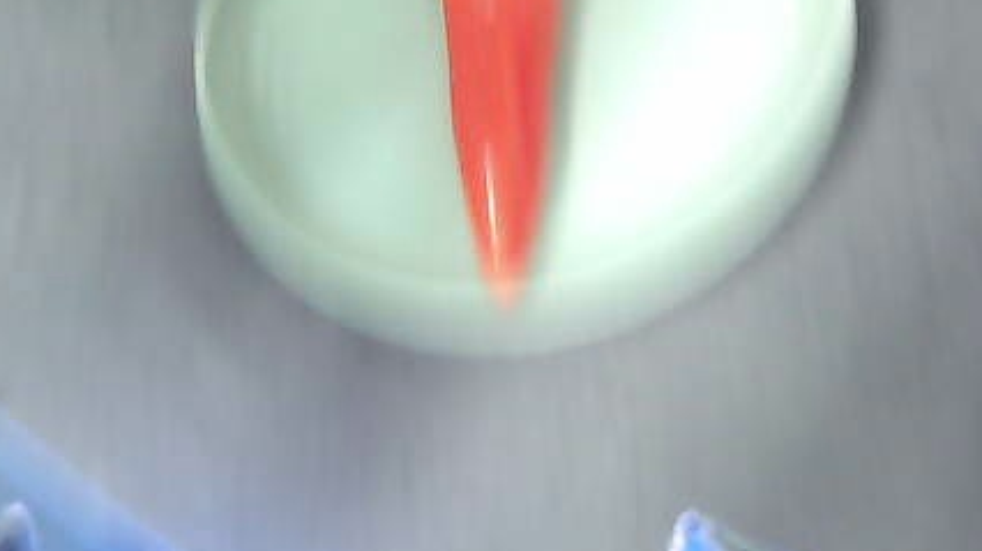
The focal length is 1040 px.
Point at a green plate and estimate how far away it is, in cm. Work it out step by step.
Position in the image: (706, 63)
Opposite edges: (196, 76), (849, 70)
Apparent size = sqrt((849 - 196)**2 + (76 - 70)**2) = 653 px
Real size ~ 20.1 cm
Depth = focal length * real size / apparent size = 1040 * 20.1 / 653 = 32.0 cm
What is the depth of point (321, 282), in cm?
34.0
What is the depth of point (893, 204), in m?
0.299
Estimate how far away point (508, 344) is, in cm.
32.1
